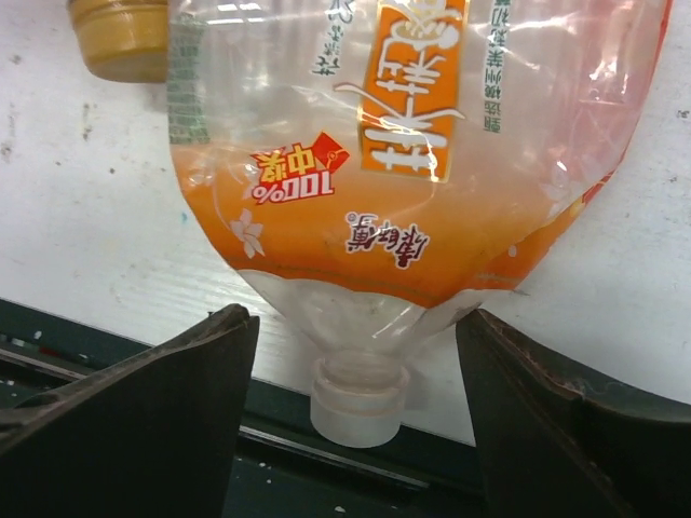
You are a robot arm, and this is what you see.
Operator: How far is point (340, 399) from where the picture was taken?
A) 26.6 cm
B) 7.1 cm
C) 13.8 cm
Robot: C
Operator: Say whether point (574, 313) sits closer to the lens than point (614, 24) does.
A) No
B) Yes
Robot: A
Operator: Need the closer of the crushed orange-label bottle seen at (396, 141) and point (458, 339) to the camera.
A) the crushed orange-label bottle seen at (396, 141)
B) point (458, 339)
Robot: A
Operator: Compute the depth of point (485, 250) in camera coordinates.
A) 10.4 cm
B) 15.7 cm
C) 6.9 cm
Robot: A
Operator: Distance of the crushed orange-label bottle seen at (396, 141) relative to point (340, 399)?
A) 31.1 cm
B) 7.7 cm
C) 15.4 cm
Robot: B
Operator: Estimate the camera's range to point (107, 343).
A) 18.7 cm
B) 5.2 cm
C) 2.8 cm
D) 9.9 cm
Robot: A
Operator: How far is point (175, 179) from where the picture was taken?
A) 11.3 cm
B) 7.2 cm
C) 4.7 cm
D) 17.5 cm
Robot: D
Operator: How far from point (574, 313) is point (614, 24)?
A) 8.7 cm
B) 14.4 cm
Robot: A
